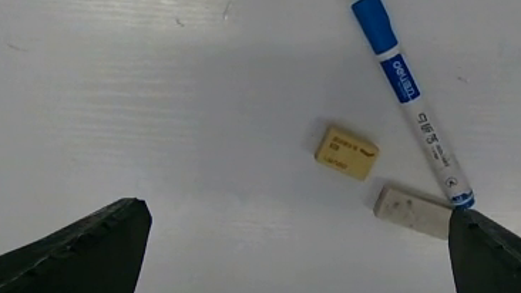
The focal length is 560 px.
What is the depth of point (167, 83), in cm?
31.6
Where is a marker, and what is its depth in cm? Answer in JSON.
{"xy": [369, 12], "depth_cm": 30.8}
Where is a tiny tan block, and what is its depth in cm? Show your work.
Pixel: (348, 154)
Edge pixels: (322, 142), (371, 164)
Apparent size = sqrt((371 - 322)^2 + (164 - 142)^2) = 54 px
True size ≈ 3.2 cm
Depth = focal length * true size / apparent size = 560 * 3.2 / 54 = 33.2 cm
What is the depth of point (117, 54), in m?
0.308
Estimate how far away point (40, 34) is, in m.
0.301
